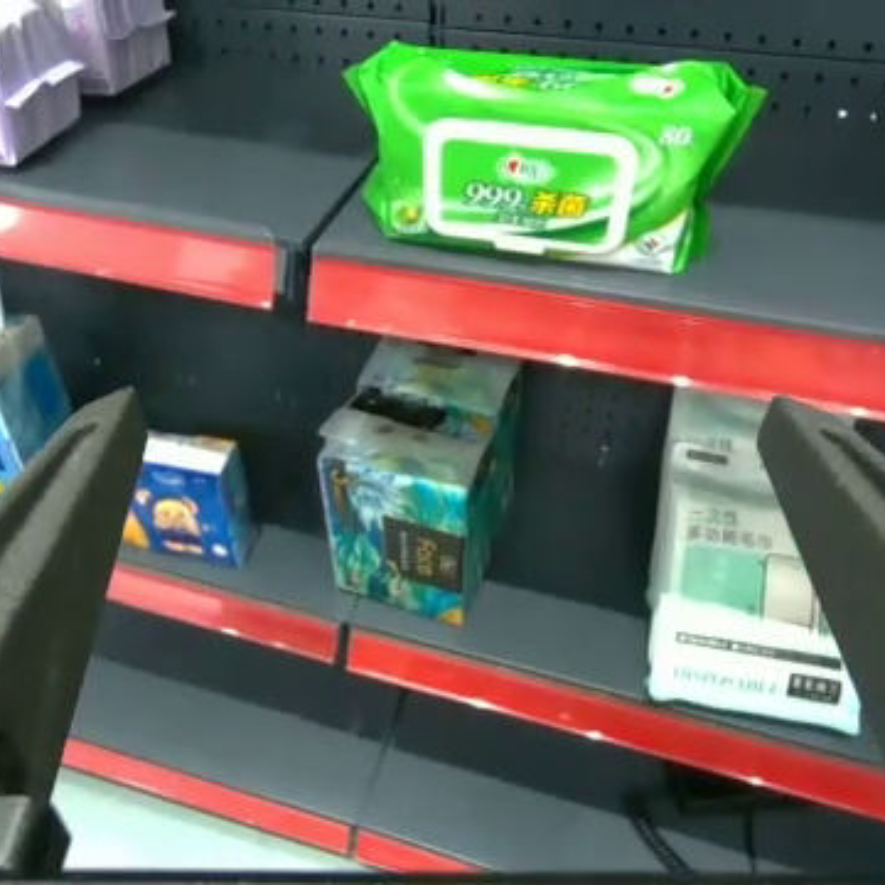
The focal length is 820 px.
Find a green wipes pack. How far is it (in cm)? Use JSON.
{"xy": [549, 156], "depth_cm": 43.0}
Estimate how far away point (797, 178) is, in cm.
56.6
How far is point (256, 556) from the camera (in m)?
0.810
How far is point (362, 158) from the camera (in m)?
0.583
